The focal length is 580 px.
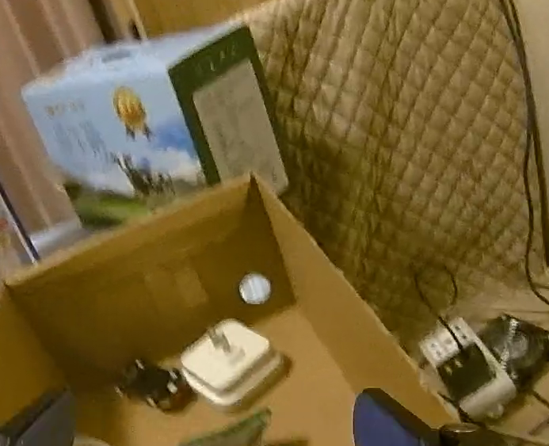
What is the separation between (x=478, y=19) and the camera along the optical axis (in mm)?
755

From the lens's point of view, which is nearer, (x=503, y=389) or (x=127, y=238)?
(x=127, y=238)

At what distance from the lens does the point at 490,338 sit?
79.2 centimetres

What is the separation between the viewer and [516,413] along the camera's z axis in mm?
707

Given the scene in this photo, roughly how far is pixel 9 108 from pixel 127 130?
1.067 metres

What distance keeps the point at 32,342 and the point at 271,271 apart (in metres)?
0.198

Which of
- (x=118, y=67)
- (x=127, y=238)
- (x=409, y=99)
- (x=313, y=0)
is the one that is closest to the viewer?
(x=127, y=238)

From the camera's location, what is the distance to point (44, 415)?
0.103m

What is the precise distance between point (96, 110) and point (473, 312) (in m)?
0.603

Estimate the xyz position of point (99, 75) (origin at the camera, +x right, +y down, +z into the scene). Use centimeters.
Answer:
(-17.9, -15.5, 58.8)

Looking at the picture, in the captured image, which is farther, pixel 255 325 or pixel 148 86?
pixel 148 86

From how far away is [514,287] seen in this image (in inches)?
34.94

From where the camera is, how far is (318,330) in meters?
0.456

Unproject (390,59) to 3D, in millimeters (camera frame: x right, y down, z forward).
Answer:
(154, -214, 750)

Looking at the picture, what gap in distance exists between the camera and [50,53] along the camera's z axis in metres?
1.430

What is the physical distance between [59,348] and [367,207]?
47.0cm

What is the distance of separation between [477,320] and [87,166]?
585mm

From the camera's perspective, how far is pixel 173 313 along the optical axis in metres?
0.465

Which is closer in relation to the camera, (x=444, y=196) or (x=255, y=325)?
(x=255, y=325)

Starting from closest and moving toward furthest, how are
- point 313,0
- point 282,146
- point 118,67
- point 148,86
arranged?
point 148,86 < point 118,67 < point 282,146 < point 313,0

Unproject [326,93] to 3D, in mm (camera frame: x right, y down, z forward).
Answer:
(68, -164, 742)

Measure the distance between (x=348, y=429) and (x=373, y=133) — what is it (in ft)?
1.547

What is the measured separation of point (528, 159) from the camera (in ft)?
2.753
